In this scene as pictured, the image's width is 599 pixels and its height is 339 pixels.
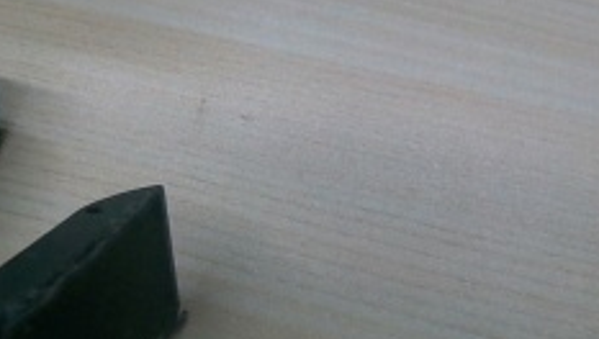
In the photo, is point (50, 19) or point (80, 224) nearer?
point (80, 224)

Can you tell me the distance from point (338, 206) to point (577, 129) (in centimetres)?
5.0

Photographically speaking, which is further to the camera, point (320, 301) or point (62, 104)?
point (62, 104)

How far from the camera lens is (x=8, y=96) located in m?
0.129

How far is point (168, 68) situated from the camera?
0.126 meters

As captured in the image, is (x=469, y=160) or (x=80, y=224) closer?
(x=80, y=224)

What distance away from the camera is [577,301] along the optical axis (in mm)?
89

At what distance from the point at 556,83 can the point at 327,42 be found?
50 millimetres

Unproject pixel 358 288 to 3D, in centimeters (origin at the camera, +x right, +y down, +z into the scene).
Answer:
(1.1, 2.1, 9.7)

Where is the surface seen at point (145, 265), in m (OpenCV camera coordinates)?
(-0.019, 0.012, 0.077)

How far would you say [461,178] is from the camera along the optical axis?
0.104m

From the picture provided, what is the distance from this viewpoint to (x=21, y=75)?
0.131 meters

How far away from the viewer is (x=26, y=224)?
0.113m

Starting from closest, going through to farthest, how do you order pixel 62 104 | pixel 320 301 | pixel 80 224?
pixel 80 224, pixel 320 301, pixel 62 104

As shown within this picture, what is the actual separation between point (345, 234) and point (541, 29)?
0.064 meters

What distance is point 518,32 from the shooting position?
118mm

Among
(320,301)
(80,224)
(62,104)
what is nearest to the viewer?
(80,224)

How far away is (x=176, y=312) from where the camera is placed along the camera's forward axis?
3.75 inches

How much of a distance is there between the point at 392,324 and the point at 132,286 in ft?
0.140

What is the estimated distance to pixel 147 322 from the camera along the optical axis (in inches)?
3.08

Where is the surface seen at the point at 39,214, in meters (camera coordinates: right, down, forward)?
(-0.048, 0.008, 0.114)
